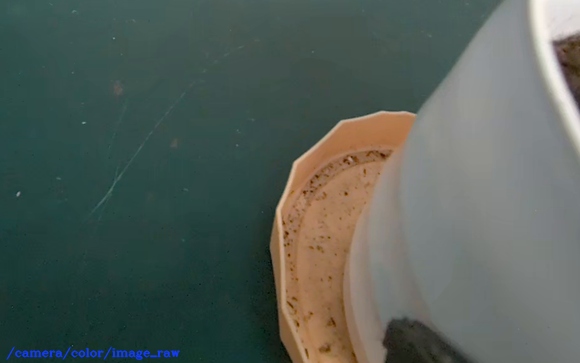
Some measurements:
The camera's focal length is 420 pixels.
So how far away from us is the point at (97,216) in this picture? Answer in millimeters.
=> The point at (97,216) sits about 158 millimetres away.
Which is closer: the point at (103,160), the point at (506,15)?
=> Looks like the point at (506,15).
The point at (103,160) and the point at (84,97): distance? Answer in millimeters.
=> 33 millimetres or so.
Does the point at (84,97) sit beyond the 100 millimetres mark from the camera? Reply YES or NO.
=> YES
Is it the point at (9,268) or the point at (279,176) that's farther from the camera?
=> The point at (279,176) is more distant.
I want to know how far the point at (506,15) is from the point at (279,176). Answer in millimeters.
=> It comes to 126 millimetres.
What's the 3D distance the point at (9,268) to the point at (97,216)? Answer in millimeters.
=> Close to 35 millimetres.
